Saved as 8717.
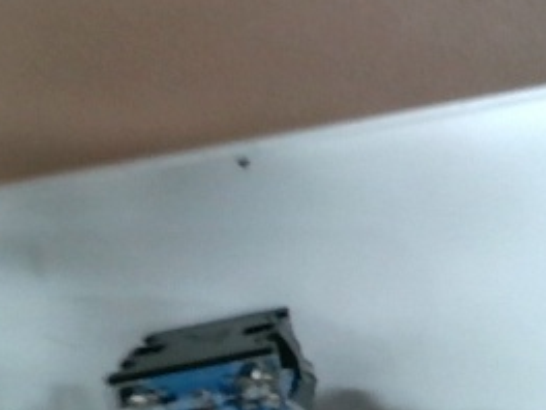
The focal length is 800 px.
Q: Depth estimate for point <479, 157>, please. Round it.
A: Approx. 17 centimeters
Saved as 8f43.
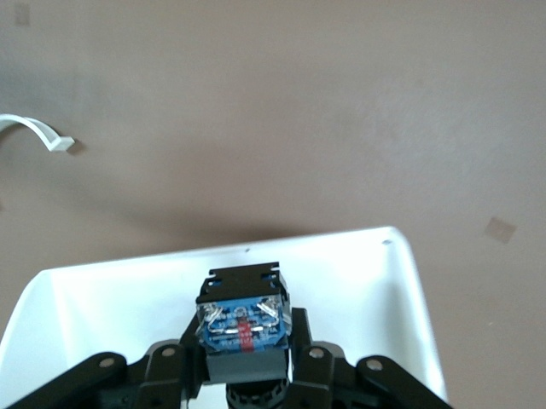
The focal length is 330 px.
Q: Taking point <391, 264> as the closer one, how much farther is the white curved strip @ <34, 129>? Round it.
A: Approx. 23 centimeters
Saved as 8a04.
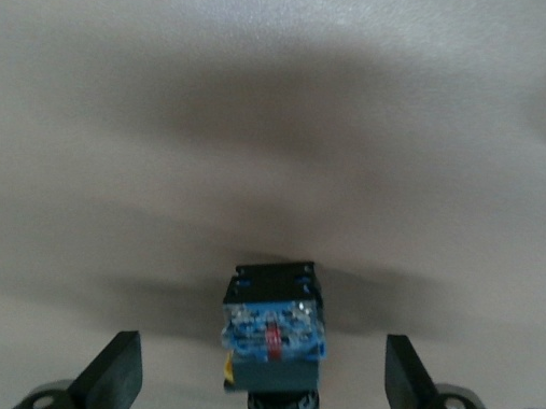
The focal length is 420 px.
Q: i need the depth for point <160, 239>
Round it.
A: Approx. 17 centimeters
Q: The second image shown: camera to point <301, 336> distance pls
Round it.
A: Approx. 13 centimeters
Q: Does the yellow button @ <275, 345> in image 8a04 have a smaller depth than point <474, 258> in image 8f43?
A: Yes
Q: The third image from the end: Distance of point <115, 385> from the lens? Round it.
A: Approx. 17 centimeters
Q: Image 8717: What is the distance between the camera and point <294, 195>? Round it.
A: Approx. 18 centimeters
